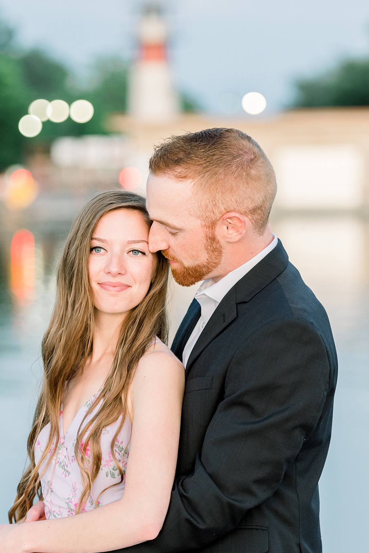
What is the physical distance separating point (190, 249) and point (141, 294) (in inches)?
8.2

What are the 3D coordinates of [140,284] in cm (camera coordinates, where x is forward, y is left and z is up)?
(228, 10, -2)

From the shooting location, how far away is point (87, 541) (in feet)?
6.55

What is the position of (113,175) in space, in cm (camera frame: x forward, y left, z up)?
(4880, 360, 513)

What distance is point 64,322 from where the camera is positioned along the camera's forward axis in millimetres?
2320

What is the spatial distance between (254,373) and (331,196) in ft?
122

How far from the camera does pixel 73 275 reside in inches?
90.4

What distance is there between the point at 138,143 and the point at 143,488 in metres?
39.0

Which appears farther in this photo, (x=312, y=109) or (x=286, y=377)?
(x=312, y=109)

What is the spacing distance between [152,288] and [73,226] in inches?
9.6

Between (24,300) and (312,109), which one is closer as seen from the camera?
(24,300)

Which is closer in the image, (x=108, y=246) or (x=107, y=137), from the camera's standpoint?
(x=108, y=246)

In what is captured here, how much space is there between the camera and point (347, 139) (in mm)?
38457

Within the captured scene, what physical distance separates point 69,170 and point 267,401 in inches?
2191

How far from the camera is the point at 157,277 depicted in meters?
2.33

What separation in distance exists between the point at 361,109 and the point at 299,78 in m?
14.0

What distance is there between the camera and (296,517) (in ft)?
6.78

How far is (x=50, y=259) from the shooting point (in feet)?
64.4

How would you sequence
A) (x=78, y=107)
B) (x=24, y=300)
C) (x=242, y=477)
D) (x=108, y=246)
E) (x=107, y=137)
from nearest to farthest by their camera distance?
1. (x=242, y=477)
2. (x=108, y=246)
3. (x=24, y=300)
4. (x=78, y=107)
5. (x=107, y=137)

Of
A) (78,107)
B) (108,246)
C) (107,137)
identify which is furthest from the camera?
(107,137)

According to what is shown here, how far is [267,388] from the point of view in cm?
194

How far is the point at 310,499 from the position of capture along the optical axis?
6.88ft

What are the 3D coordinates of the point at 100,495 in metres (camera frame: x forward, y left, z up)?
(2.15, 0.19, -0.50)
